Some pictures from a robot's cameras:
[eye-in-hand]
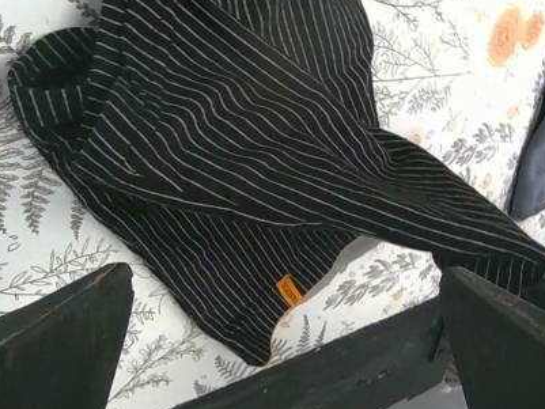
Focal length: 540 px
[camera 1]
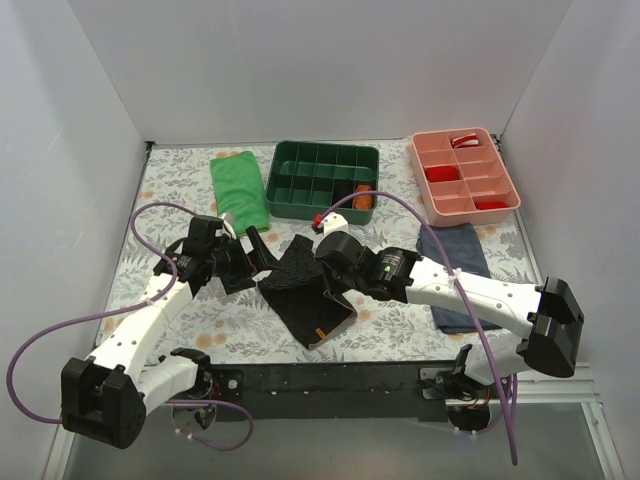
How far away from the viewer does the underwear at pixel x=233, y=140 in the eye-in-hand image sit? About 0.212 m from the camera.
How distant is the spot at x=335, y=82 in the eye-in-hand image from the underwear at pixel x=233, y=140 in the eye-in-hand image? Roughly 0.096 m in a straight line.
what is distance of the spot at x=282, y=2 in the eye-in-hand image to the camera 0.239 m, roughly.
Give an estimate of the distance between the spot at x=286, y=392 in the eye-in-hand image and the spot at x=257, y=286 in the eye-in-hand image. It comes to 0.122 m.
